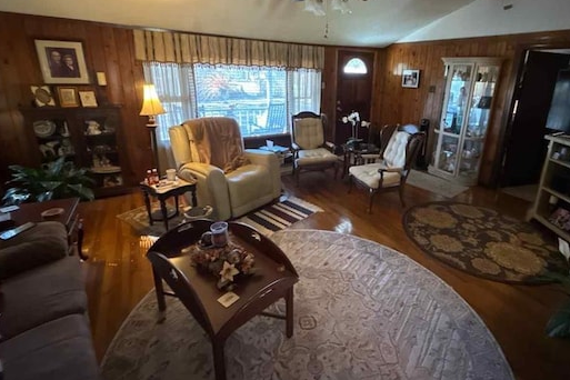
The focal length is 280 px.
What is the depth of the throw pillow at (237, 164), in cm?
327.9
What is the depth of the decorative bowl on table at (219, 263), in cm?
156.5
